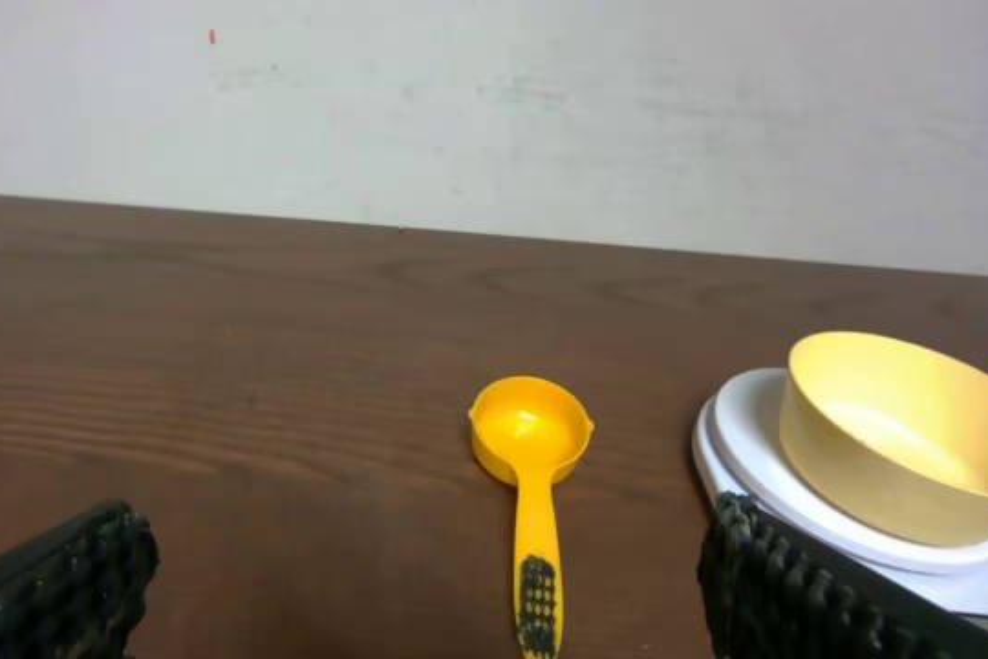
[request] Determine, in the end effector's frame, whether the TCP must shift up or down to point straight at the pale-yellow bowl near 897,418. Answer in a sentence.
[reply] In the gripper's own frame, pointing straight at the pale-yellow bowl near 897,418 requires the gripper to move down.
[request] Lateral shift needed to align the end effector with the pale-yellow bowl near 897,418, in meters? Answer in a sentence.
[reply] The side offset from the fingertips to the pale-yellow bowl near 897,418 works out to 0.257 meters right.
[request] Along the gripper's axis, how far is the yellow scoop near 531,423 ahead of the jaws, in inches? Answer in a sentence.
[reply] Only counting the approach direction, the yellow scoop near 531,423 is forward of the fingertip plane by 8.3 inches.
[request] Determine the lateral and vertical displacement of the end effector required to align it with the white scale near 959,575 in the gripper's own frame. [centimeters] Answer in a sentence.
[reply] To line the gripper up with the white scale near 959,575 in its own frame, it should move 23.6 centimeters right and 14.3 centimeters down.
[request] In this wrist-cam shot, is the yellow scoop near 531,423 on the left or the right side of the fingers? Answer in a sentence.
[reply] With the gripper as reference, the yellow scoop near 531,423 sits to the right.
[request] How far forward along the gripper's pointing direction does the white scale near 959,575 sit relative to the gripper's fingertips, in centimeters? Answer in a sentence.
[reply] The approach depth from the fingertips to the white scale near 959,575 is about 11.9 centimeters.
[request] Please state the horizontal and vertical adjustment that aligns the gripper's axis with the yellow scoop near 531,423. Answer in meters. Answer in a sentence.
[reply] The alignment correction needed for the yellow scoop near 531,423 in the tool frame is 0.057 meters right and 0.126 meters down.
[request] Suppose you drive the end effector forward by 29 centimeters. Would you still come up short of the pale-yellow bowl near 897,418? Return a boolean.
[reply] false
